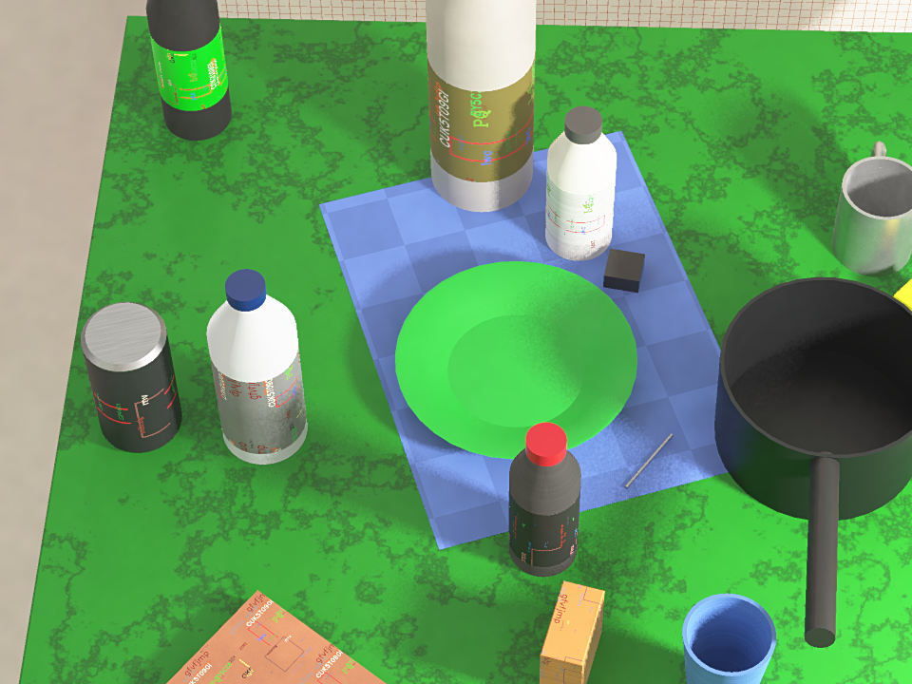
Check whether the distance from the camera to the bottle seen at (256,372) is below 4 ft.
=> no
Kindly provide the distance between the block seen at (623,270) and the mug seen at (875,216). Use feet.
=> 0.7
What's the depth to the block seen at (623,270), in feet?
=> 6.7
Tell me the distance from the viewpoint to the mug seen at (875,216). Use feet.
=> 6.5
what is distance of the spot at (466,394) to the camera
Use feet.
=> 6.5
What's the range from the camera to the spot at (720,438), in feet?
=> 6.3
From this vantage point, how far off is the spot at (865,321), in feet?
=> 6.4
